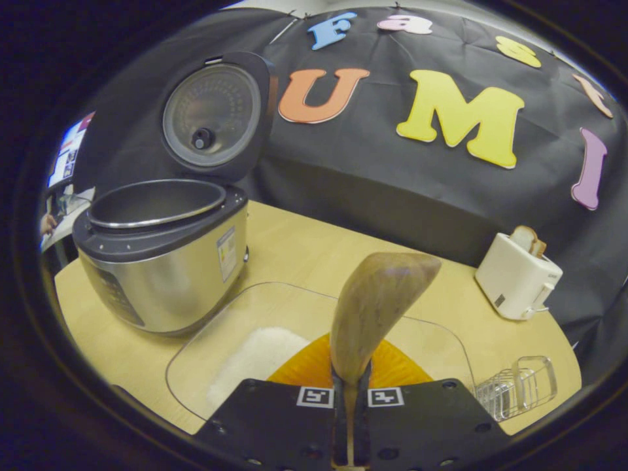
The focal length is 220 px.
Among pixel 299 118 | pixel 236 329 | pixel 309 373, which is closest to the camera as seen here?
pixel 309 373

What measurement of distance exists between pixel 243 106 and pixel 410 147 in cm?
47.2

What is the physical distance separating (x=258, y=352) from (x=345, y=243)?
38.8cm

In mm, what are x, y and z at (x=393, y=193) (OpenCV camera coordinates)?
(225, -141, 582)

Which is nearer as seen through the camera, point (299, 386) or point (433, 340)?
point (299, 386)

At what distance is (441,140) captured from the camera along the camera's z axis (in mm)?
472

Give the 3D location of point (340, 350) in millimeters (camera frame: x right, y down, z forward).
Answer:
(10, 58, 83)

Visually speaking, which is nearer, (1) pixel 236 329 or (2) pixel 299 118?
(1) pixel 236 329

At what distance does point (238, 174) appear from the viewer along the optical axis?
1.043ft

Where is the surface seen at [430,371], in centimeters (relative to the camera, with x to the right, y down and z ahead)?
(13.8, 19.0, 18.5)

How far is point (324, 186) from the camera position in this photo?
27.23 inches

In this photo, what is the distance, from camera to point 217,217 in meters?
0.219

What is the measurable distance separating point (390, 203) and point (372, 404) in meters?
0.608

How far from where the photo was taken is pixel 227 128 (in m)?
0.276

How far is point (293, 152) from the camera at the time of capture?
0.720m

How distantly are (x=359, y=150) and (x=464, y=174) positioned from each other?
31.8 centimetres

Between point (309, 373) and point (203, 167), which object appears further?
point (203, 167)

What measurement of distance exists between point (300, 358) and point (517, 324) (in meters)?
0.481

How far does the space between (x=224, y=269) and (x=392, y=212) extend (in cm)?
50.9

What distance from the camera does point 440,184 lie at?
50.5 cm

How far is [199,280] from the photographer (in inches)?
8.19

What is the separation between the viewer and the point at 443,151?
0.477 meters

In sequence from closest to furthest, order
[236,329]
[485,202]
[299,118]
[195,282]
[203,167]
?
[195,282], [236,329], [203,167], [485,202], [299,118]
